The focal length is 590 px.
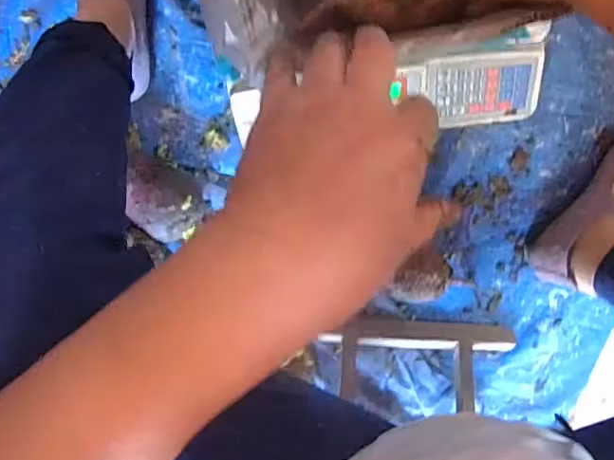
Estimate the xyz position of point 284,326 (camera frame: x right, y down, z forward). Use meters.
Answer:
(-0.008, 0.033, 0.198)

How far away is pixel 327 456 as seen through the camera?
36.5 centimetres

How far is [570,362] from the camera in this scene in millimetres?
723

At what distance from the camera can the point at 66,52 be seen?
40.5cm

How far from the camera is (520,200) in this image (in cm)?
66.2

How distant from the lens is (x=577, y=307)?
69.5 centimetres

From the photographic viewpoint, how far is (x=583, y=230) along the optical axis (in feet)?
1.943

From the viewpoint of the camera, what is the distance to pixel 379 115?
0.231 meters

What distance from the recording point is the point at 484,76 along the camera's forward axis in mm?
569

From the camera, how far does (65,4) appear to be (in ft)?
1.934
